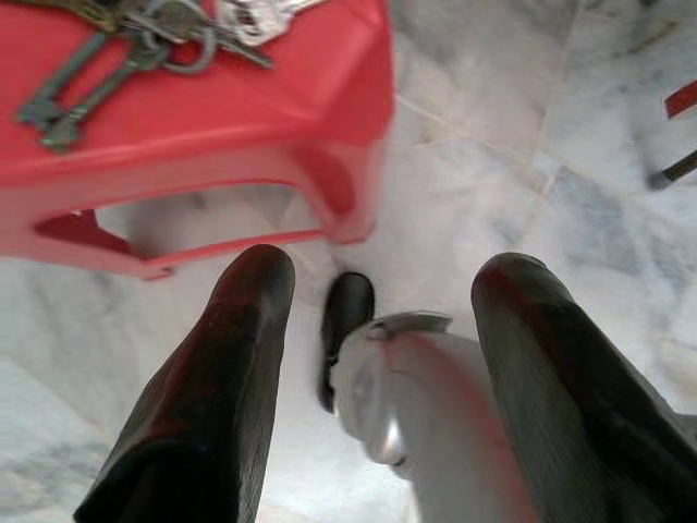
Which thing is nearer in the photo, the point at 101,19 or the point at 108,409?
the point at 101,19

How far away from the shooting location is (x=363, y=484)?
2.072 feet

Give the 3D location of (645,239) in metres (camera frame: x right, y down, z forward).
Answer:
(0.446, -0.029, 0.662)

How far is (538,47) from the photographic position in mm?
647

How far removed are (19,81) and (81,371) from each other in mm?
544

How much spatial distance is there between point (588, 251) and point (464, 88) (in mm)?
303

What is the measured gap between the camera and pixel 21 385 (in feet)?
1.983

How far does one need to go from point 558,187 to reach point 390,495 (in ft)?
1.676

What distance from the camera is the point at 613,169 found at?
0.657m

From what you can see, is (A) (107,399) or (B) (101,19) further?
(A) (107,399)

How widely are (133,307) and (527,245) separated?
568 mm

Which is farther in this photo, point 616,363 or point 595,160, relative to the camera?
point 595,160

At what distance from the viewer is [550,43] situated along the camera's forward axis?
2.127 ft

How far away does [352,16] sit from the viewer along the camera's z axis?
18.5 centimetres

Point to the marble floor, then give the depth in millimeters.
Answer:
(512,143), 646 millimeters

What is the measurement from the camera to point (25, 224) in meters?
0.251

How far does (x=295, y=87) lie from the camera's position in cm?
18.8

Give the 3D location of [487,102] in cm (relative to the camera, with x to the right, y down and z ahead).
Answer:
(20.0, -22.6, 64.3)
